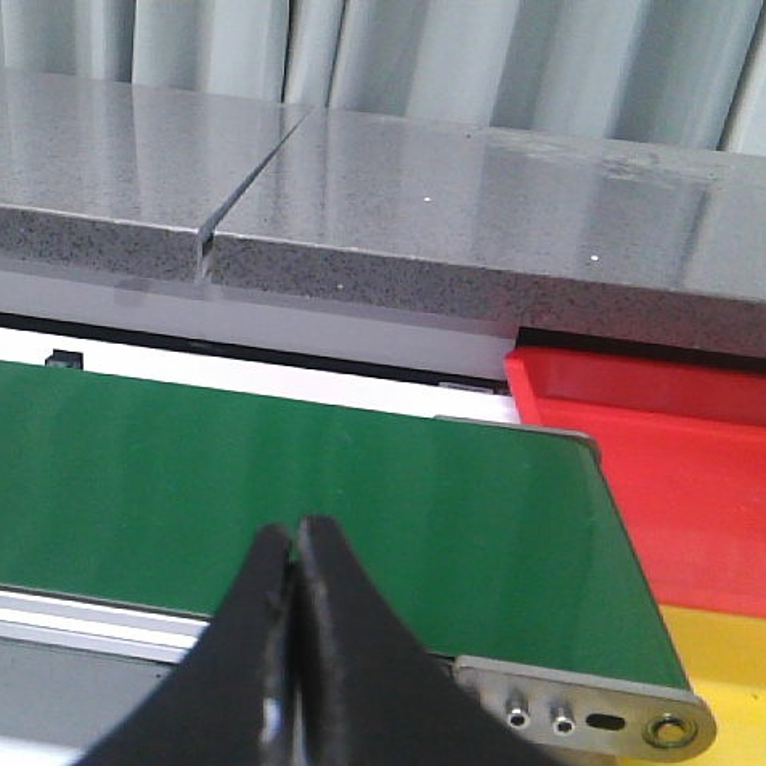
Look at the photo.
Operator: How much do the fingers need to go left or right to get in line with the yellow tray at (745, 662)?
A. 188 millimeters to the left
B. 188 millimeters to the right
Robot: B
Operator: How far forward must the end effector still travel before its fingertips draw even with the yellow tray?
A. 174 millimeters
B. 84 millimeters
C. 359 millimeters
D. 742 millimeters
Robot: A
